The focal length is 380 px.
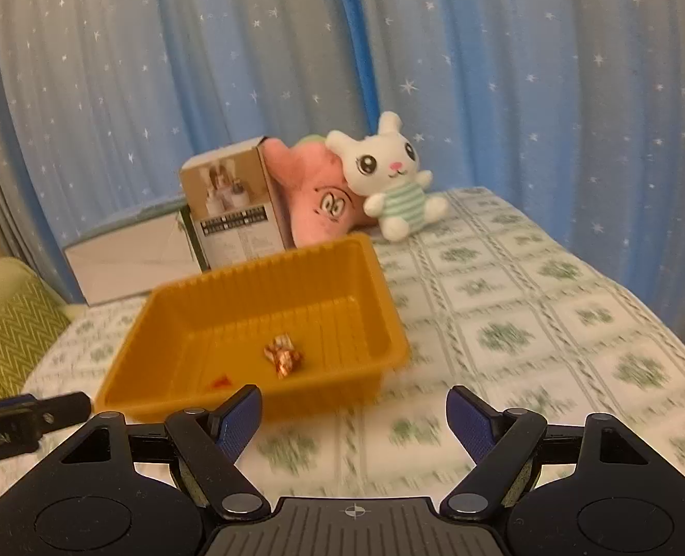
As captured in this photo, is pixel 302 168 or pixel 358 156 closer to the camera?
pixel 358 156

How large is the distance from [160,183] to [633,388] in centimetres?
104.3

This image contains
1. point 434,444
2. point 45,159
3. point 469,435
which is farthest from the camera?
point 45,159

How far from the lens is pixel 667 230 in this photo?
70.0cm

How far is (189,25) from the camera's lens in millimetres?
723

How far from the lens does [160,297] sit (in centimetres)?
43.0

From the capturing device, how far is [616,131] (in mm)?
603

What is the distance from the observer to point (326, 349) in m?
0.38

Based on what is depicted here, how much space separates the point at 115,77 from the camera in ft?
2.54

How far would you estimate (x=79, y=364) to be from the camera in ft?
1.48

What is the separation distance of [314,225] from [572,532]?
0.53 meters

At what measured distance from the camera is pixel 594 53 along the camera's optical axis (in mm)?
544

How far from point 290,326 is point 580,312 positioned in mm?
311

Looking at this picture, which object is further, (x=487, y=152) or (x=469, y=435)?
(x=487, y=152)

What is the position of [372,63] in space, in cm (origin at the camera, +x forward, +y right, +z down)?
(64.3, 5.3, -40.6)

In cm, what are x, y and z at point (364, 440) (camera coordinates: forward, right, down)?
(27.3, 1.6, 12.3)

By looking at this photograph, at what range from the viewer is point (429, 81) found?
0.64 meters

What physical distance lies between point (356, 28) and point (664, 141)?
71.0 cm

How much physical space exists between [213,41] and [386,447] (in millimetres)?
853

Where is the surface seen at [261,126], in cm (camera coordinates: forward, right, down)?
(81.2, -18.5, -34.4)

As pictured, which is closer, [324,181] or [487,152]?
[324,181]

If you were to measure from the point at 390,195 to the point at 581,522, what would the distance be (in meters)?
0.52

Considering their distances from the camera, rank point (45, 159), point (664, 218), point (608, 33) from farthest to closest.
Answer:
1. point (45, 159)
2. point (664, 218)
3. point (608, 33)
